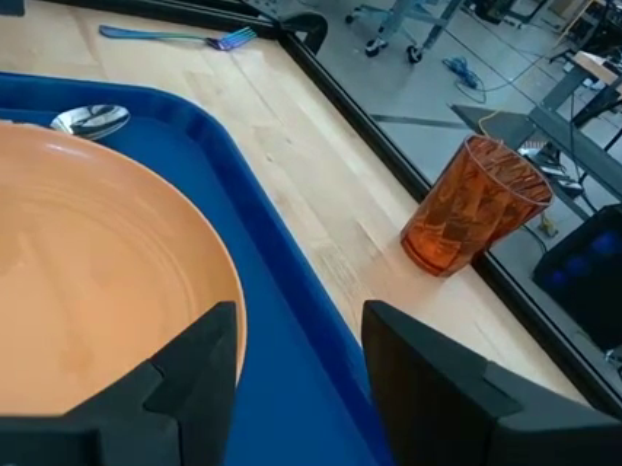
Question: Should a planner that only sees the left half of the picture be able to grasp the plate seen at (6, 262)?
Answer: yes

Question: Would pushing the spoon seen at (91, 121) toward the gripper mean moving it leftward in the camera's view?
Answer: no

